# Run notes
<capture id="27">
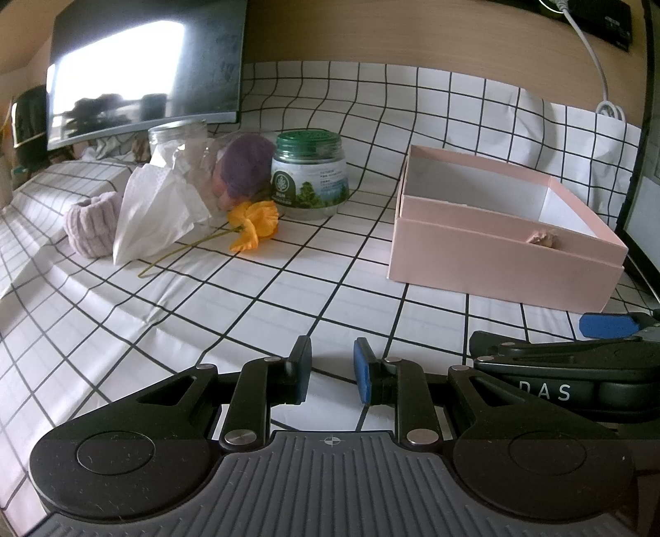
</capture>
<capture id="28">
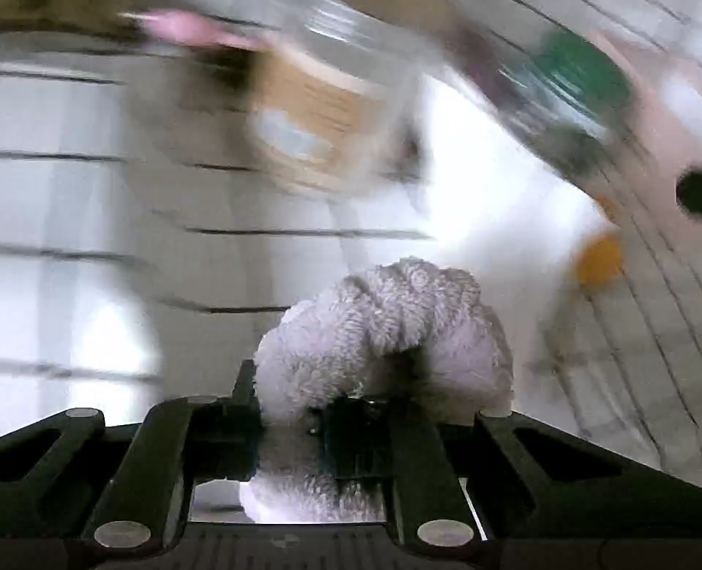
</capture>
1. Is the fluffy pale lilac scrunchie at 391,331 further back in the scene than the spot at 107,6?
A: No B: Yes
A
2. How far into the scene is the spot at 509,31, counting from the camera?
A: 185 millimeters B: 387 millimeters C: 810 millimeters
B
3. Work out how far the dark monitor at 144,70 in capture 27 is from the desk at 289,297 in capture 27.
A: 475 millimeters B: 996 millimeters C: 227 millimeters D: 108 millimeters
A
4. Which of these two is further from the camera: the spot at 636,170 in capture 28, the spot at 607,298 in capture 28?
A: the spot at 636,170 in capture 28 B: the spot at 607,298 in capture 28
A
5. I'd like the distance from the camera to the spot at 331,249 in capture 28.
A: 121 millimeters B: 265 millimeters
B
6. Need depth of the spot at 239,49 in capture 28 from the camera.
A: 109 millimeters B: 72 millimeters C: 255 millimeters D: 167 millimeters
C
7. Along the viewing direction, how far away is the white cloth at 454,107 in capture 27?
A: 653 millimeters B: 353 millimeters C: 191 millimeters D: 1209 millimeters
B
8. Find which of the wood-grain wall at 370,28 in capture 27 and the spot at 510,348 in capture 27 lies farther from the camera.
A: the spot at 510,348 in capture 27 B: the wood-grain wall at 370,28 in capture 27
B
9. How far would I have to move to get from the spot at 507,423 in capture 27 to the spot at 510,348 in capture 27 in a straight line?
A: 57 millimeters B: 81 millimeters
B
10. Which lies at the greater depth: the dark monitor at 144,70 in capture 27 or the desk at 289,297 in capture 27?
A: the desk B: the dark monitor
B
